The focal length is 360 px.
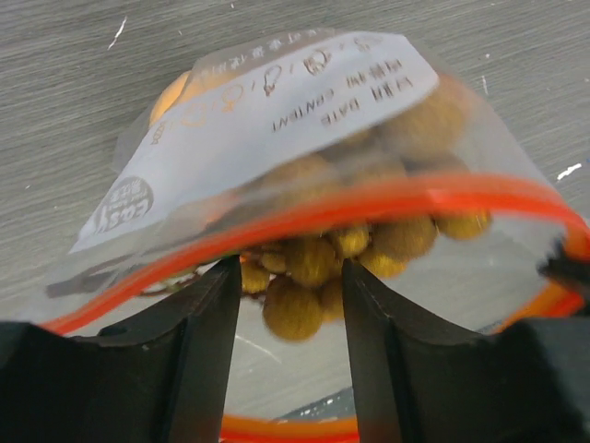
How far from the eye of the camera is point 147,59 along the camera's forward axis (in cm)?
25.8

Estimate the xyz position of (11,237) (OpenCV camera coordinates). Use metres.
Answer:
(-0.211, 0.011, 0.266)

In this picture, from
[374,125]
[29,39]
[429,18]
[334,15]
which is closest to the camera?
[374,125]

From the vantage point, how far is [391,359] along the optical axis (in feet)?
0.240

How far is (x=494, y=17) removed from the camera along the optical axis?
0.318m

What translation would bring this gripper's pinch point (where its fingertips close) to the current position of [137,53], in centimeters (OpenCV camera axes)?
(-11.0, -13.8, 10.6)

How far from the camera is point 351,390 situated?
39.2 cm

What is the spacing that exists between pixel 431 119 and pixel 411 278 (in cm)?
29.2

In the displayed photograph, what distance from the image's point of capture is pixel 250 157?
119 millimetres

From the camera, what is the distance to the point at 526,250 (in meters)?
0.403

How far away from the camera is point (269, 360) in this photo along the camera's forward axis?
0.354 m

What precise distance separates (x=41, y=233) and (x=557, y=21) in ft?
1.590

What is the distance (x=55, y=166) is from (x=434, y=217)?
0.859 feet

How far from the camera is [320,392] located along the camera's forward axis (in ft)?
1.250

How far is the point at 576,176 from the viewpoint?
15.46 inches

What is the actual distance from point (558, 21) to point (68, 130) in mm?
435

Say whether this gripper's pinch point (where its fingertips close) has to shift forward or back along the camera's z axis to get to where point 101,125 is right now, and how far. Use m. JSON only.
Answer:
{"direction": "forward", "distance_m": 0.113}

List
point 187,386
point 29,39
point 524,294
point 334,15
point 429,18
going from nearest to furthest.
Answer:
point 187,386
point 29,39
point 334,15
point 429,18
point 524,294

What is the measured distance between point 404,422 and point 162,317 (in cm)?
5.7

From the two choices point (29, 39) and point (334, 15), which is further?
point (334, 15)

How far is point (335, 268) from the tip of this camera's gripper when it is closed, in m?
0.022

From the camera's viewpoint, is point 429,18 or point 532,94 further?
point 532,94

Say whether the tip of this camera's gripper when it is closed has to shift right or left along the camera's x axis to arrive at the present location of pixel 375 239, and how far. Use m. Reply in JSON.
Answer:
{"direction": "right", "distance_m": 0.037}

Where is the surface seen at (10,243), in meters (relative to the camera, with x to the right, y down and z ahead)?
(-0.213, 0.015, 0.267)

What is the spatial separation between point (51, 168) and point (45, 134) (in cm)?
2.4

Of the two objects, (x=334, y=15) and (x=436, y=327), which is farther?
(x=334, y=15)

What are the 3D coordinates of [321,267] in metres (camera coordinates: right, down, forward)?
(0.011, 0.019, 0.154)
